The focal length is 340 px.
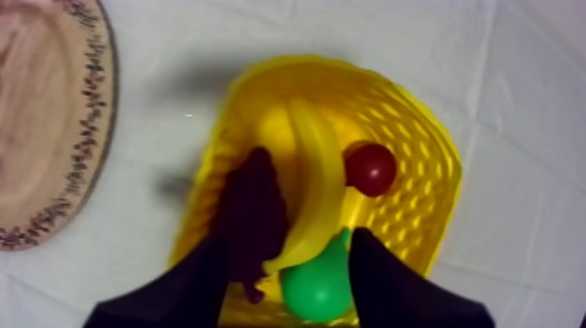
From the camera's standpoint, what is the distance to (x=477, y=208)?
350 mm

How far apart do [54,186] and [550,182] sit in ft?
1.920

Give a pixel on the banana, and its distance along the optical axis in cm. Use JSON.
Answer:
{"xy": [314, 187], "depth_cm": 27.4}

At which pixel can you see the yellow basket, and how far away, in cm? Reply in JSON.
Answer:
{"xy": [419, 148], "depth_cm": 26.3}

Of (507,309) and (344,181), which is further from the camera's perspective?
(507,309)

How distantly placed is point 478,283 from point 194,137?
1.185 feet

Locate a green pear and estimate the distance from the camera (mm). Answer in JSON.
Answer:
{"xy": [318, 283], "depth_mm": 260}

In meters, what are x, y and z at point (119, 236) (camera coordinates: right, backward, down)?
(-0.168, -0.276, 0.066)

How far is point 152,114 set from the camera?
0.903 ft

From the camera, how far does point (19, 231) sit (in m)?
0.244

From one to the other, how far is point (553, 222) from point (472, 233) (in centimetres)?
16.8

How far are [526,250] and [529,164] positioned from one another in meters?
0.118

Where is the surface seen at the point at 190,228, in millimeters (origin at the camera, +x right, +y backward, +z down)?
(-68, -198, 39)

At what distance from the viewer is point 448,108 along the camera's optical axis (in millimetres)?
332

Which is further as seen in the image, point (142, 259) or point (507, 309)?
point (507, 309)

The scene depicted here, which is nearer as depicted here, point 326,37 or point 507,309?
point 326,37

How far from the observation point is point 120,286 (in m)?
0.278

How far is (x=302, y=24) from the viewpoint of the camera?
295mm

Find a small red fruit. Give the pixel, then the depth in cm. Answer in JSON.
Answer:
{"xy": [371, 168], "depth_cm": 28.0}

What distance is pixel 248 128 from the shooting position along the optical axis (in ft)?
0.915

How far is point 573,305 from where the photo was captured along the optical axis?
423 mm
